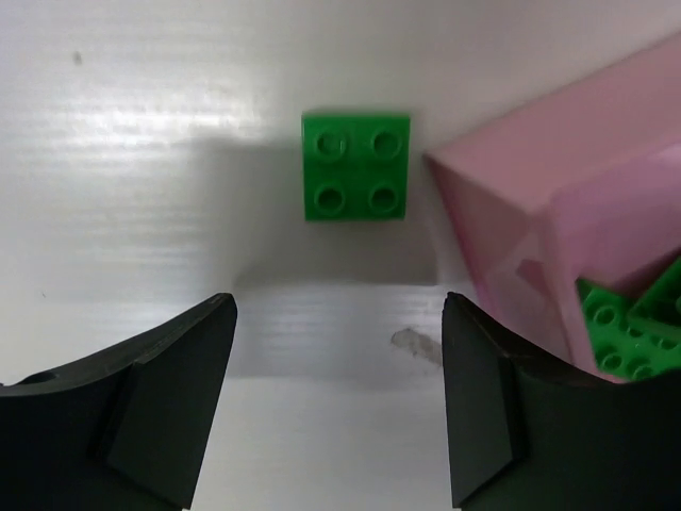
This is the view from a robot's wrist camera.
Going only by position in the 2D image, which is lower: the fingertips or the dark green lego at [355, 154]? The fingertips.
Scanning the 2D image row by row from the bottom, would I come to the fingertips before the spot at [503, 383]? No.
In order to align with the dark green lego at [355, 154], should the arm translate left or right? Right.
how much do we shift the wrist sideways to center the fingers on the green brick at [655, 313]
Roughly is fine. 12 cm to the right.
